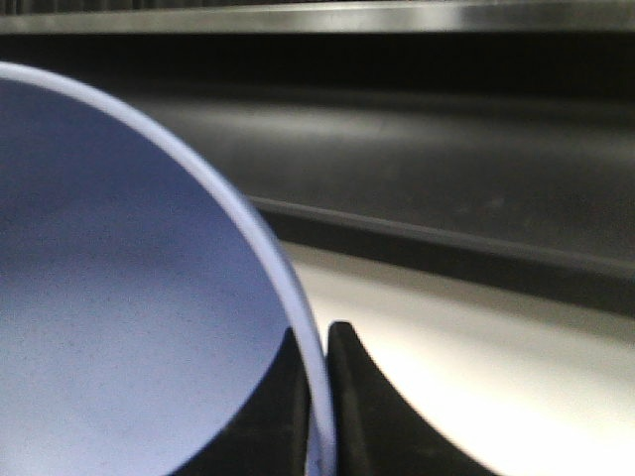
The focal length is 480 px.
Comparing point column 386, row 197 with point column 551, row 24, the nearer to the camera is point column 551, row 24.
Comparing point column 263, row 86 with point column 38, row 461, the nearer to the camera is point column 38, row 461.
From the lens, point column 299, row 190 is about 320 mm away.
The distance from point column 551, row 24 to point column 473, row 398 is 238 mm.
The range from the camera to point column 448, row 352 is 343 mm.
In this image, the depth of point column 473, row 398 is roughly 336 mm.
